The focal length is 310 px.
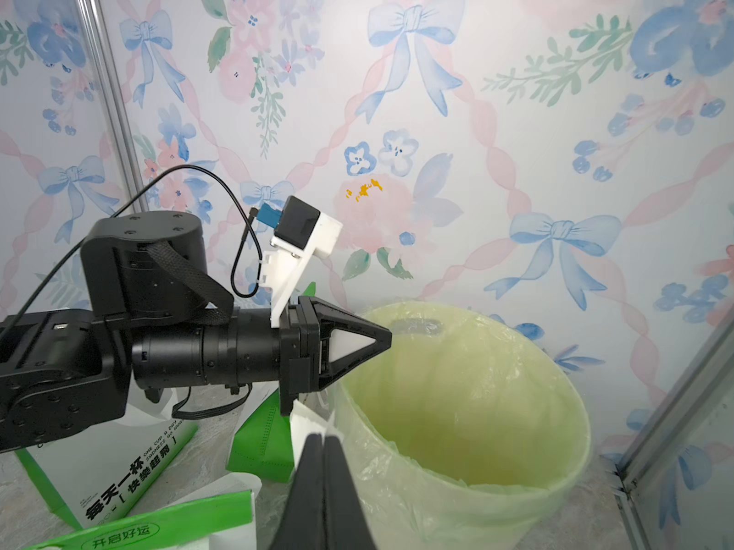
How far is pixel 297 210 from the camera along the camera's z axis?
0.22m

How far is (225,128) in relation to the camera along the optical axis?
636 mm

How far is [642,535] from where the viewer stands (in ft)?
1.87

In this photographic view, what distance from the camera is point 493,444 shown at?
1.480ft

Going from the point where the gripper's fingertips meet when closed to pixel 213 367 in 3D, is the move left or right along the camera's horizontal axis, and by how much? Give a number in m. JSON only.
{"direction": "left", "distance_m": 0.105}

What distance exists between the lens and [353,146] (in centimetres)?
58.5

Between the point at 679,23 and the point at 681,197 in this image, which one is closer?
the point at 679,23

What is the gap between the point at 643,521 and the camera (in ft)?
1.98

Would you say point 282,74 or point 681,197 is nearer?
point 681,197

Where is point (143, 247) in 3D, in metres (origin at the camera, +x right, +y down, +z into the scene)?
(-0.136, -0.016, 0.172)

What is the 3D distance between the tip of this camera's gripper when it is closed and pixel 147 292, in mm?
165

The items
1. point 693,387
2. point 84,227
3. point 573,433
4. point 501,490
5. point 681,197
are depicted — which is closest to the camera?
point 501,490

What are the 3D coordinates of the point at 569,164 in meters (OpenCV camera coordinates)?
(0.303, -0.156, 0.507)

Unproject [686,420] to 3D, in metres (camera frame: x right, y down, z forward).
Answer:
(0.518, 0.223, 0.572)

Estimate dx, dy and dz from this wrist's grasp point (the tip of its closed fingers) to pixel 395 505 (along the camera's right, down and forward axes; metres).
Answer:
(0.031, 0.117, 0.149)

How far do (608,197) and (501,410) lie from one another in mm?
339

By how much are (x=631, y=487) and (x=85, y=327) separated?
0.88m

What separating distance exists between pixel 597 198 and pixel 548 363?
0.894 feet

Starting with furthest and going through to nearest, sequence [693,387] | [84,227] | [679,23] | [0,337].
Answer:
[84,227] > [693,387] > [679,23] > [0,337]

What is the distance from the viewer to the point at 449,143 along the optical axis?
541 mm

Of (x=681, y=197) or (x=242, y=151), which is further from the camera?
(x=242, y=151)

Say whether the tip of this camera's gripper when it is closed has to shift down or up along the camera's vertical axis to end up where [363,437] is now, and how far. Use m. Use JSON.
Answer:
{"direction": "down", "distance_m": 0.087}

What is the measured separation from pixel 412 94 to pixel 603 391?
2.006 feet

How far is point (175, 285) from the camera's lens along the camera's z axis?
189 mm

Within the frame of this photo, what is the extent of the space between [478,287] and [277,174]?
464mm

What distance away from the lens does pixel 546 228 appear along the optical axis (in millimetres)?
549

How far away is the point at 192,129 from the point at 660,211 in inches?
33.98
